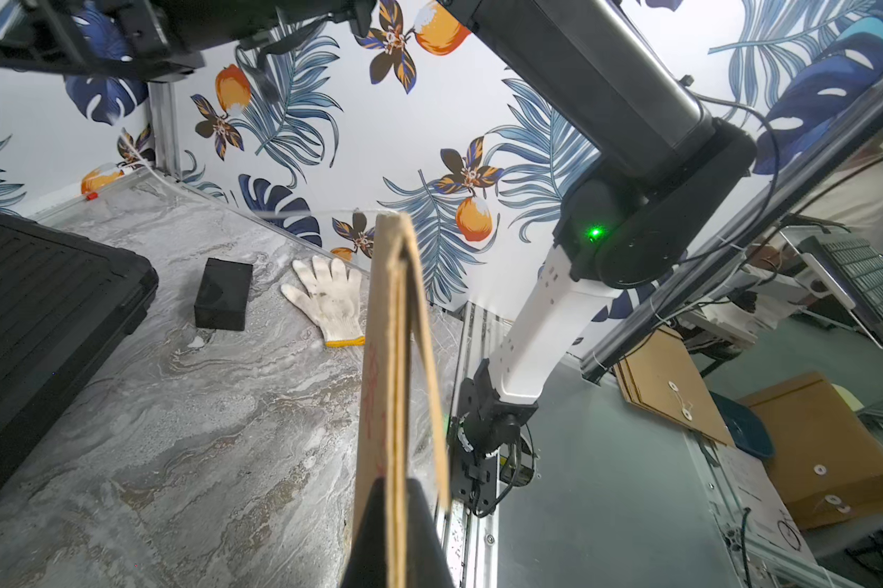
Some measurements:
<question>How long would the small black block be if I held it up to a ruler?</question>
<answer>11.0 cm</answer>
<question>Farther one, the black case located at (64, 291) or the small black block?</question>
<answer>the small black block</answer>
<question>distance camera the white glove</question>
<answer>68.3 cm</answer>
